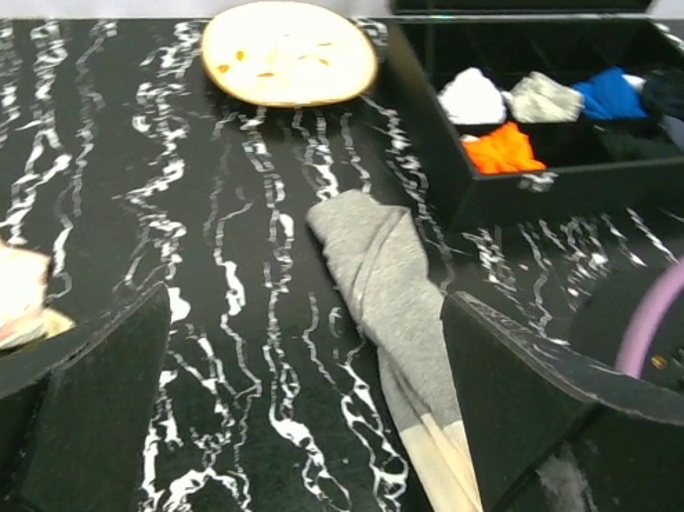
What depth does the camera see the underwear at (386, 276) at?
It's about 18.0 in away.
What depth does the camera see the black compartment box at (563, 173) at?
It's about 19.2 in away.
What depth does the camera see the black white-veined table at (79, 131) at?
It's about 20.6 in away.
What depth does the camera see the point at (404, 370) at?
It's about 16.7 in away.
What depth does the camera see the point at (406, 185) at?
It's about 21.7 in away.
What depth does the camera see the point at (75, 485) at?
It's about 3.5 in away.
